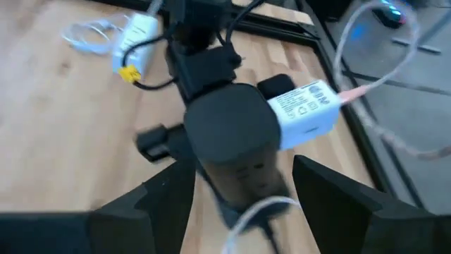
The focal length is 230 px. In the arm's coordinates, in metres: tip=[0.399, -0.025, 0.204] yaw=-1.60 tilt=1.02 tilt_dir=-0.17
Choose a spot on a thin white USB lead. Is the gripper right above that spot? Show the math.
Thin white USB lead: pixel (254, 208)
Where the gripper would land: (194, 245)
Gap right in the image ≈ 0.042 m
Gap up in the image ≈ 0.014 m
Image right, in the arm's axes = (cos(yaw), sin(yaw)) = (cos(-1.60), sin(-1.60)) = (-0.029, -1.000)
Image up, in the arm's axes = (-sin(yaw), cos(yaw)) = (1.000, -0.029)
Move = gap right × image right + gap up × image up = 0.042 × (-0.029, -1.000) + 0.014 × (1.000, -0.029) = (0.013, -0.042) m
New position = tip + move = (0.399, -0.025) + (0.013, -0.042) = (0.412, -0.067) m
Length of the move = √(0.013² + (-0.042)²) = 0.044 m
Lined up (within 0.02 m)? 0.044 ≥ 0.02, so no
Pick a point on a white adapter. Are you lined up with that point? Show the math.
White adapter: pixel (304, 112)
Where the gripper would land: (194, 245)
Gap right in the image ≈ 0.046 m
Gap up in the image ≈ 0.047 m
Image right, in the arm's axes = (cos(yaw), sin(yaw)) = (cos(-1.60), sin(-1.60)) = (-0.029, -1.000)
Image up, in the arm's axes = (-sin(yaw), cos(yaw)) = (1.000, -0.029)
Move = gap right × image right + gap up × image up = 0.046 × (-0.029, -1.000) + 0.047 × (1.000, -0.029) = (0.046, -0.047) m
New position = tip + move = (0.399, -0.025) + (0.046, -0.047) = (0.445, -0.072) m
Length of the move = √(0.046² + (-0.047)²) = 0.066 m
Lined up (within 0.02 m)? 0.066 ≥ 0.02, so no
